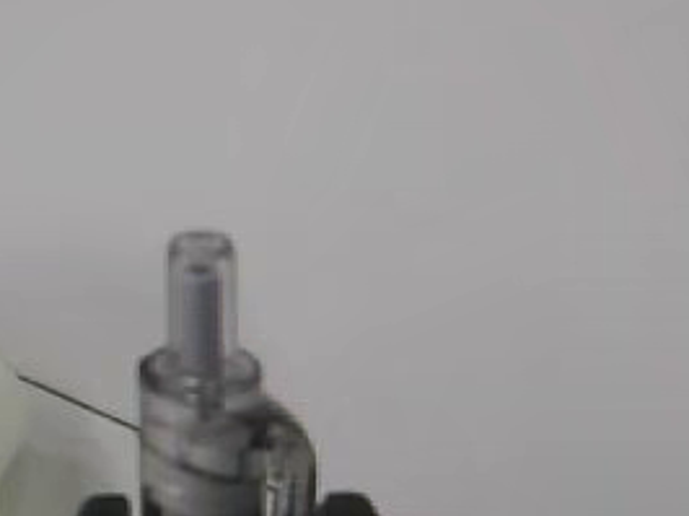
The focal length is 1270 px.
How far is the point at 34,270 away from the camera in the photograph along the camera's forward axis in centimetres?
44.0

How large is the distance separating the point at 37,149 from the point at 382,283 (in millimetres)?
157

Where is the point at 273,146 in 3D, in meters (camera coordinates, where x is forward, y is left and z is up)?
(0.449, 0.025, 0.039)

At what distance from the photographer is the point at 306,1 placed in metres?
0.49

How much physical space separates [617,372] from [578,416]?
1.8cm

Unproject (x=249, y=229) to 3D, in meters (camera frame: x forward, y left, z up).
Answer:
(0.428, 0.032, 0.010)

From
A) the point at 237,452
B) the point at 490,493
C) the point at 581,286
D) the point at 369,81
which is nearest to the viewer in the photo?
the point at 237,452

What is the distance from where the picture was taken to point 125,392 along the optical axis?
0.40 meters

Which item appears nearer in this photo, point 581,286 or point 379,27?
point 581,286

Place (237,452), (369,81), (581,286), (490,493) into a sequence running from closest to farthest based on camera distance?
(237,452) < (490,493) < (581,286) < (369,81)

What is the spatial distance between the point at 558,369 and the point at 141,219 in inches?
6.20

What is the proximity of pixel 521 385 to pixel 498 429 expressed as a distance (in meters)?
0.01

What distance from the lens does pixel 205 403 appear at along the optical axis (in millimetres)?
108

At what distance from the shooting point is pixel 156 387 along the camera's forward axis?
109mm

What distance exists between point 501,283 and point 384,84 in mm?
99

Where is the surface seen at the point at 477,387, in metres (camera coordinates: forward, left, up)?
(0.372, -0.038, -0.038)

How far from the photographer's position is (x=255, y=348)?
39.8cm

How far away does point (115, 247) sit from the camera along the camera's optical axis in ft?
1.43

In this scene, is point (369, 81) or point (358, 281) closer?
point (358, 281)

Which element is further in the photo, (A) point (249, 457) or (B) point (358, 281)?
(B) point (358, 281)

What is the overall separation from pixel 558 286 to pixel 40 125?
0.21 meters

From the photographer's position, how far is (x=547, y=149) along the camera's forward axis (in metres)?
0.42

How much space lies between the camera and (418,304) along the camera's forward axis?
39.4cm
